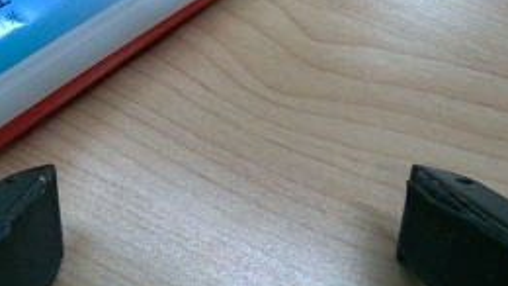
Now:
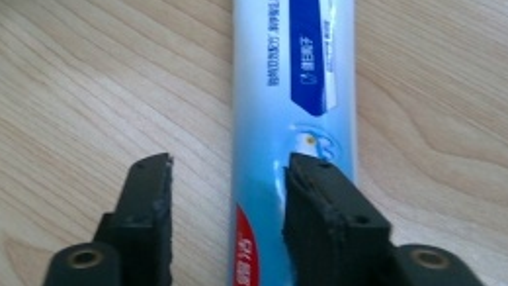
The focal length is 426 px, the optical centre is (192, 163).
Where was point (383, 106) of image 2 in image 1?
[256, 5]
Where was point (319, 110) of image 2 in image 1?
moved
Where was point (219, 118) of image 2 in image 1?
hidden
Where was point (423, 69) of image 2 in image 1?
out of view
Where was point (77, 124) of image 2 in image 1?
out of view
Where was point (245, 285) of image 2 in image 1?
moved
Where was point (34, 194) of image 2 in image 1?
out of view
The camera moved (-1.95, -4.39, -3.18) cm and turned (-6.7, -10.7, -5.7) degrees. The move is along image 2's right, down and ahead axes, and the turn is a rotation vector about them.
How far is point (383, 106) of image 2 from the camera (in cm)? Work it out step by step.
In image 1: (256, 5)
Lens distortion: small
Corrected for the turn = (256, 5) rotated by (6.7, 10.7, 5.7) degrees = (367, -53)
Shift in y = -53 - 106 = -159 px
Pixels from centre = -53 - 163 = -216 px
Depth = (focal length * move down - pixels from centre * move ahead) / shift = (426 * (-4.39) - (-216) * (-3.18)) / (-159) = (-1870.14 - 686.88) / (-159) = -2557.02 / (-159) = 16.1 cm
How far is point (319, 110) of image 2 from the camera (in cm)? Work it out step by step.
In image 1: it moved, so can't triangulate
Estimated depth ≈ 13.2 cm
